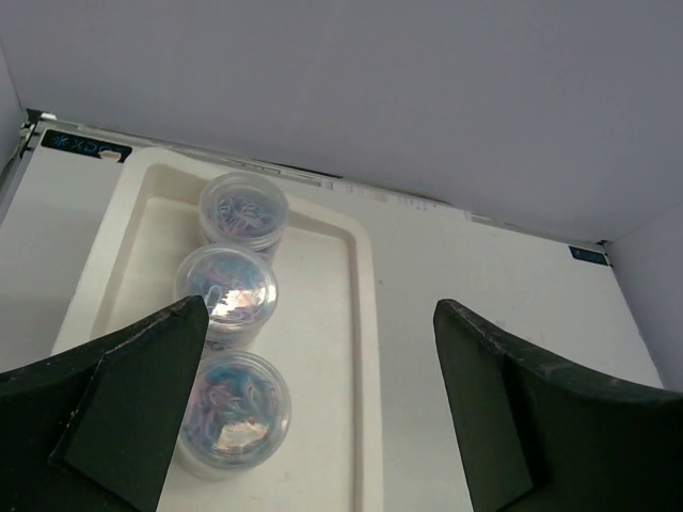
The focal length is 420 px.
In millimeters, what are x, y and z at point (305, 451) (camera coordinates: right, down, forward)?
(-18, 121, 264)

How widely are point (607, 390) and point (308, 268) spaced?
272mm

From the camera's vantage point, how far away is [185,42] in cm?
52.8

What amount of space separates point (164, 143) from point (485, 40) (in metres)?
0.488

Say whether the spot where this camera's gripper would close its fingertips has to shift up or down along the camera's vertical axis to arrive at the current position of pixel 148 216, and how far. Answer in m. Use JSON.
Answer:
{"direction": "up", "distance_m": 0.047}

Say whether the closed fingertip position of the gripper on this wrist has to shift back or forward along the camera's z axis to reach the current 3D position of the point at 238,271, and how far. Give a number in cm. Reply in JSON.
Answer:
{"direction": "forward", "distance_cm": 9.9}

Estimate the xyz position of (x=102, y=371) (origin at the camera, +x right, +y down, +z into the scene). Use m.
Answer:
(-0.048, 0.023, 0.086)

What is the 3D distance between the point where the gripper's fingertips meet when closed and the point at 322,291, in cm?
17.7

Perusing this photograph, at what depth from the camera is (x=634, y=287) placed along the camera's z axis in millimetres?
923

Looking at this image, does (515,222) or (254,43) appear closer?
(254,43)

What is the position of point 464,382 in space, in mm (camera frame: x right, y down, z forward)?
(36, 34, 115)

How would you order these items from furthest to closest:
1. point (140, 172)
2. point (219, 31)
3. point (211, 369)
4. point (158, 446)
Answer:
1. point (219, 31)
2. point (140, 172)
3. point (211, 369)
4. point (158, 446)

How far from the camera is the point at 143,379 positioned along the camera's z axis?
10.4 centimetres

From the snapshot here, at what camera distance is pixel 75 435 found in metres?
0.077

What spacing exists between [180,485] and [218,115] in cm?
53.6

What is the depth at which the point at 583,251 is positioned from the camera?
91.4 centimetres

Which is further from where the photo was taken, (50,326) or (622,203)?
(622,203)

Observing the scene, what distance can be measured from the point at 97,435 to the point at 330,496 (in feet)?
0.685

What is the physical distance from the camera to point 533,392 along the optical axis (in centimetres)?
7.6

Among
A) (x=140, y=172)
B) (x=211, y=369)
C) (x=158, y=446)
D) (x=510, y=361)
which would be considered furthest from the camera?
(x=140, y=172)

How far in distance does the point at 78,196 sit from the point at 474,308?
0.618 m

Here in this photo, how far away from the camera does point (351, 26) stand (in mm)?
526

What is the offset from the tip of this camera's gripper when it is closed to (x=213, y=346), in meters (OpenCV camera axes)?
(-0.065, 0.034, 0.098)

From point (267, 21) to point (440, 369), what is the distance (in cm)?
52.7

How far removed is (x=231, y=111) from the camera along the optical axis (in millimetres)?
626

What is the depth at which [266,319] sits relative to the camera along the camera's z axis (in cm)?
24.0

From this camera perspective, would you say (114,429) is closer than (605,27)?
Yes
